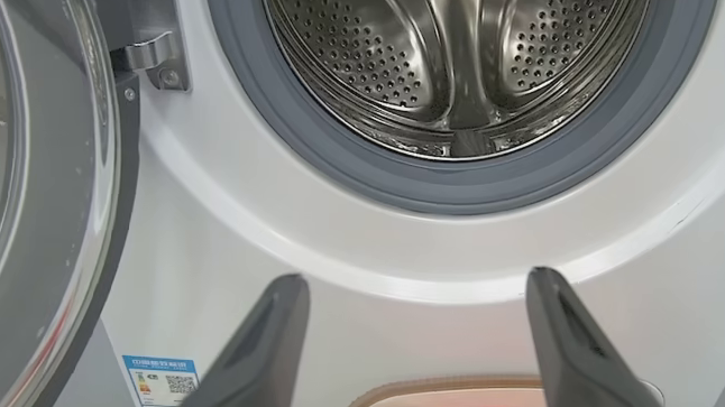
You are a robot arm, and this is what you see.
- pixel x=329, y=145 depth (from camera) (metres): 0.39
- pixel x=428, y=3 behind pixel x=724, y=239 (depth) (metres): 0.24
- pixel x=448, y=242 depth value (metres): 0.43
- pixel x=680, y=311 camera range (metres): 0.42
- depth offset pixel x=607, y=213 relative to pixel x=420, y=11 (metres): -0.23
